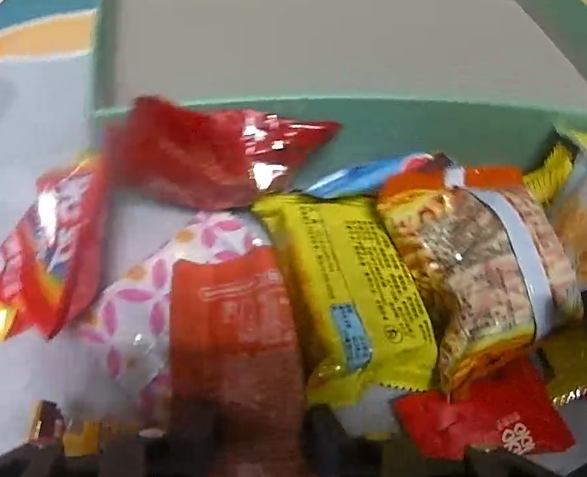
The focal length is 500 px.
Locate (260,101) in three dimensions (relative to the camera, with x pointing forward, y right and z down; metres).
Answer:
(0.189, -0.012, -0.053)

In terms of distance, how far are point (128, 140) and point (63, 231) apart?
40mm

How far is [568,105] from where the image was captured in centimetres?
32.9

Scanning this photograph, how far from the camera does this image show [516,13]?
0.410 metres

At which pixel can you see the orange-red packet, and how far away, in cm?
(239, 334), 16.1 cm

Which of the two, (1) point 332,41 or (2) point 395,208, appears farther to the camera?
(1) point 332,41

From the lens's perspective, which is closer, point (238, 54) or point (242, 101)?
point (242, 101)

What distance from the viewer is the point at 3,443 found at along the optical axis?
0.485 feet

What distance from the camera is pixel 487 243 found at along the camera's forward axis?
0.576 ft

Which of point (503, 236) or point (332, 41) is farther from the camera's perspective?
point (332, 41)

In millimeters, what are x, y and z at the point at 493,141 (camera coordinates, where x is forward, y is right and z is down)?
(236, 101, -51)

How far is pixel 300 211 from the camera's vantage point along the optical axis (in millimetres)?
197

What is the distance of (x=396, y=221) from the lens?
194 mm

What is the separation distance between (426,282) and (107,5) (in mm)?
233

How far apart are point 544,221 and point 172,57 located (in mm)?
223

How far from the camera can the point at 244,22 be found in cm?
31.3

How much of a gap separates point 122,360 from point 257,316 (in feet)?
0.176

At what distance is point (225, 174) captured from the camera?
0.185 meters
